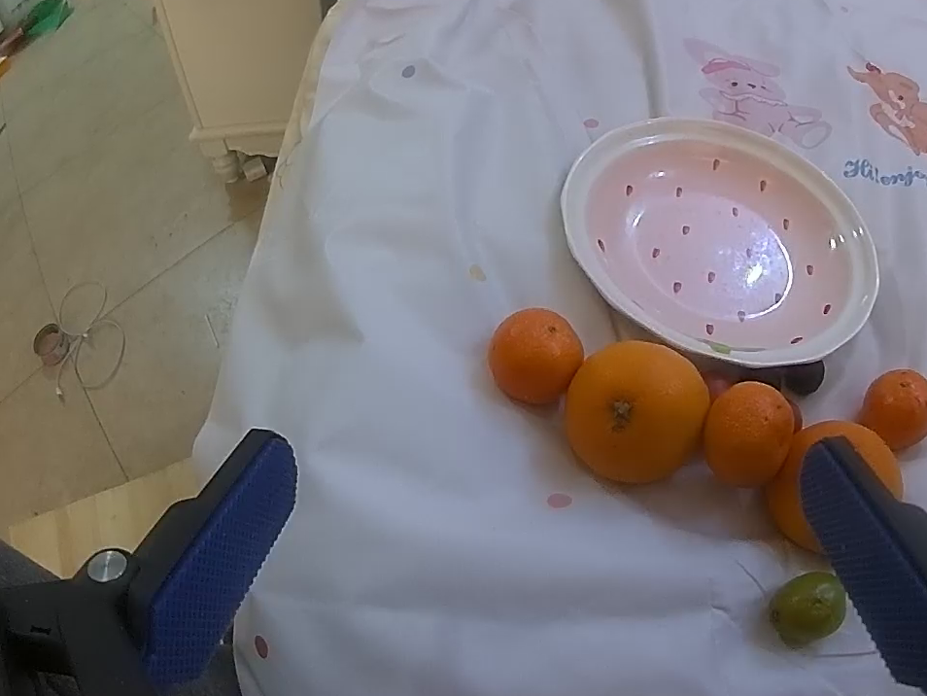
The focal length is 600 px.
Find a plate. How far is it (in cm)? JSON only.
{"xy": [712, 233], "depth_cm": 37.5}
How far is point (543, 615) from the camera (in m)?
0.201
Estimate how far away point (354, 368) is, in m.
0.261
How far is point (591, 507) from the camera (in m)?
0.239
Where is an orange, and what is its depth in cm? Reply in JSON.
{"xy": [636, 400], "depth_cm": 23.6}
